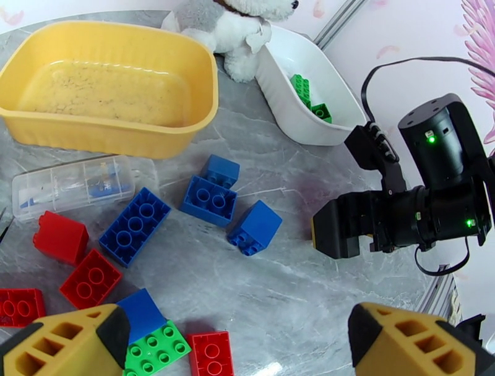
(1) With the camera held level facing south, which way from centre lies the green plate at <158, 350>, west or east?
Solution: East
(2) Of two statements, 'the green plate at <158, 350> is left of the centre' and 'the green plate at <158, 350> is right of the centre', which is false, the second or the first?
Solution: The second
